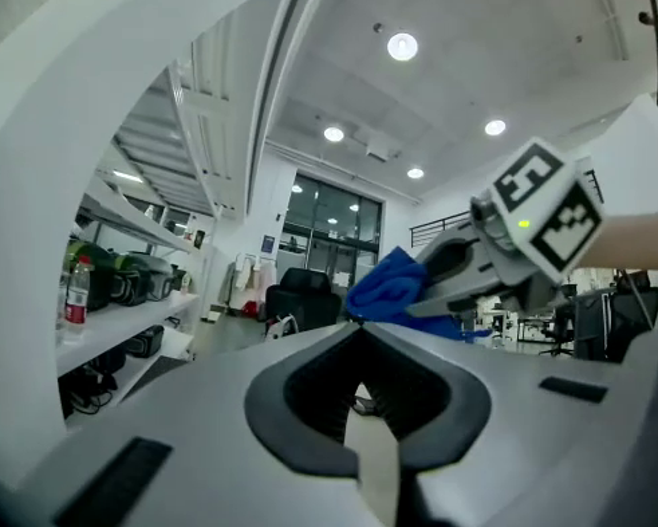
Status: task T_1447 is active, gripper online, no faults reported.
**I'd like the distance from the camera to the spot at [497, 313]. Report lengths in metres. Answer in JSON.**
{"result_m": 4.53}

**Determine whether the point at [387, 284] is positioned farther from the camera than the spot at [255, 280]. Answer in JSON.**
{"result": false}

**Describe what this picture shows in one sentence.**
A wide-angle view from a gripper shows a second gripper with black-and-white markers holding blue fabric, in a bright white room with shelves on the left and a black chair in the background.

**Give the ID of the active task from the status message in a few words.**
T_1447

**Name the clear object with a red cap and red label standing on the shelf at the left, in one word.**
Bottle

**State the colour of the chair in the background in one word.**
Black

**Where along the depth axis is the spot at [349, 149], counting from the camera? Report lengths in metres. Answer in JSON.**
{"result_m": 5.77}

**Compute the norm of the vector from the point at [387, 284] to the spot at [354, 162]. Report lengths in metres. Answer in JSON.**
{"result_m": 6.93}

